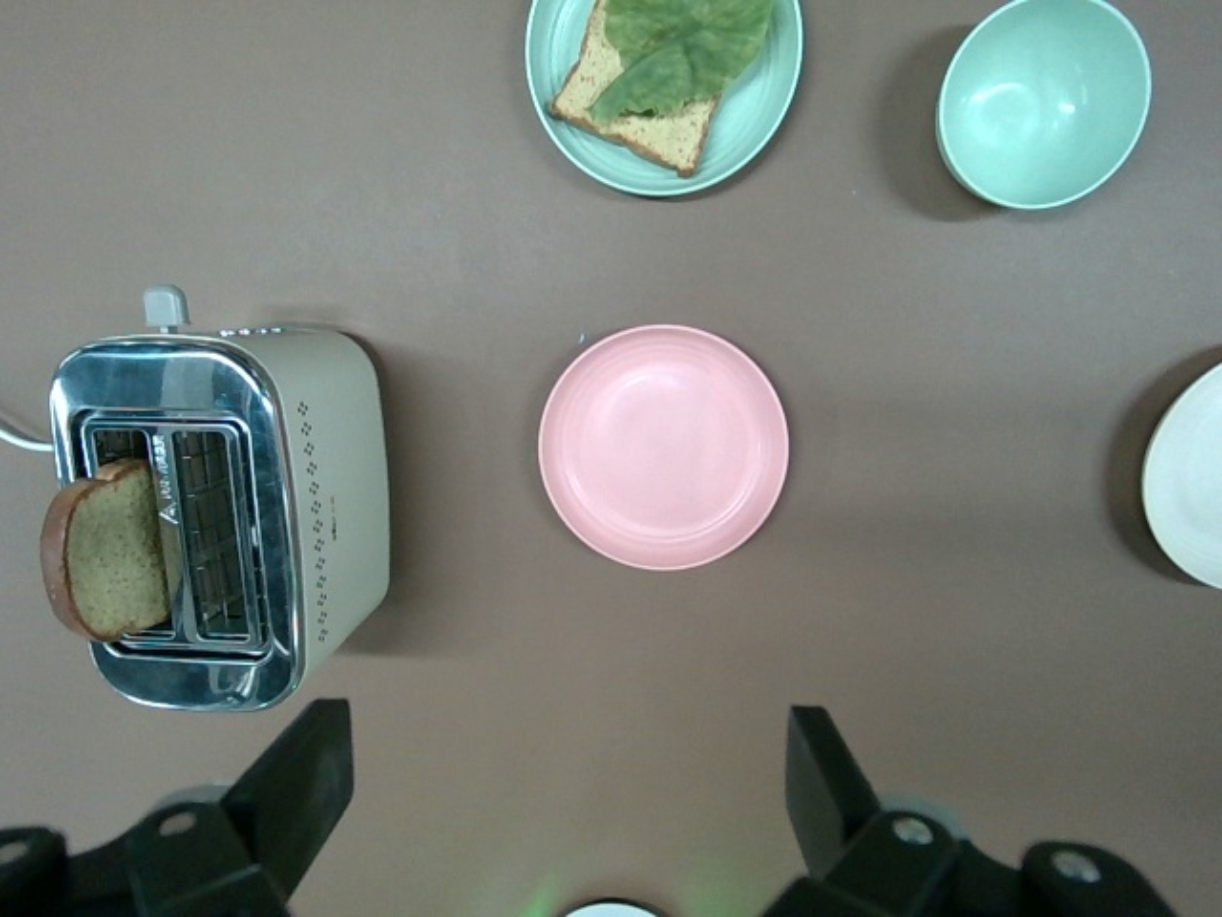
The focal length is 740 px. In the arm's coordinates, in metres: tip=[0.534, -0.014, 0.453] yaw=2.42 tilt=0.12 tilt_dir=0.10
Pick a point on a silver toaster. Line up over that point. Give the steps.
Silver toaster: at (252, 421)
Where the gripper would land: (648, 447)
Gap right in the image ≈ -0.235 m
Gap up in the image ≈ 0.043 m
Image right, in the arm's axes = (cos(yaw), sin(yaw)) = (cos(2.42), sin(2.42)) = (-0.751, 0.661)
Image up, in the arm's axes = (-sin(yaw), cos(yaw)) = (-0.661, -0.751)
Move = gap right × image right + gap up × image up = -0.235 × (-0.751, 0.661) + 0.043 × (-0.661, -0.751) = (0.148, -0.188) m
Target = tip + move = (0.534, -0.014) + (0.148, -0.188) = (0.682, -0.202) m
Length of the move = √(0.148² + (-0.188)²) = 0.239 m
Lined up already (within 0.02 m)? 0.239 ≥ 0.02, so no
